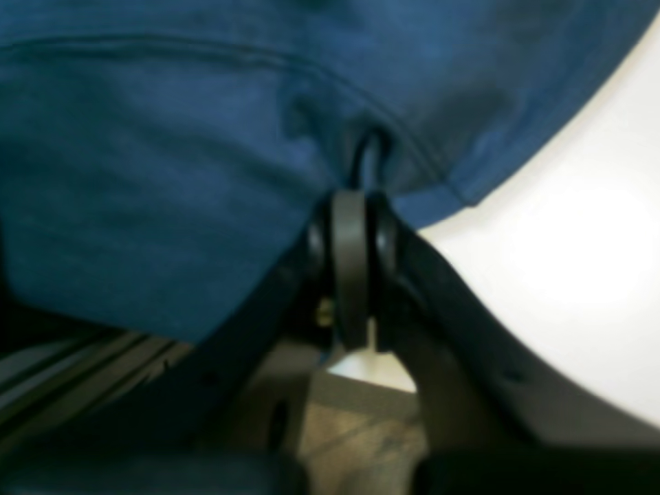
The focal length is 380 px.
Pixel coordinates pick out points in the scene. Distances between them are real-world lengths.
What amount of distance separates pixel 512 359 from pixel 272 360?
41 mm

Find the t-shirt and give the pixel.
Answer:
(131, 172)

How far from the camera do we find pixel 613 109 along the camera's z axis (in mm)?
102

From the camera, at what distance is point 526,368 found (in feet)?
0.187

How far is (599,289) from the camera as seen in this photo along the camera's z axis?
11.2cm

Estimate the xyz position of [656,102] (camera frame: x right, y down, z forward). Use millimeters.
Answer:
(94, -42, 99)

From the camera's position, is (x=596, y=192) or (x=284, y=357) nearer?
(x=284, y=357)

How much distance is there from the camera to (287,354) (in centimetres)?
7.5

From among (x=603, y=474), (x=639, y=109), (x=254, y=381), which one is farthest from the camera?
(x=639, y=109)

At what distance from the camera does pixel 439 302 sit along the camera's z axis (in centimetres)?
7.3

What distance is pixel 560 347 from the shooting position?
4.62 inches

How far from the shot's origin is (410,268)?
83 millimetres

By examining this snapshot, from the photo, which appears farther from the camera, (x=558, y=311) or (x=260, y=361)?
(x=558, y=311)

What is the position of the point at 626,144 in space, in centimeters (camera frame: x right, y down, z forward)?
(8.7, -3.0, 10.2)

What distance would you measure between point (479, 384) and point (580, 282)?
8.0cm

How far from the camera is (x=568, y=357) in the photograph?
0.386 ft

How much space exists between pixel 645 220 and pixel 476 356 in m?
0.089
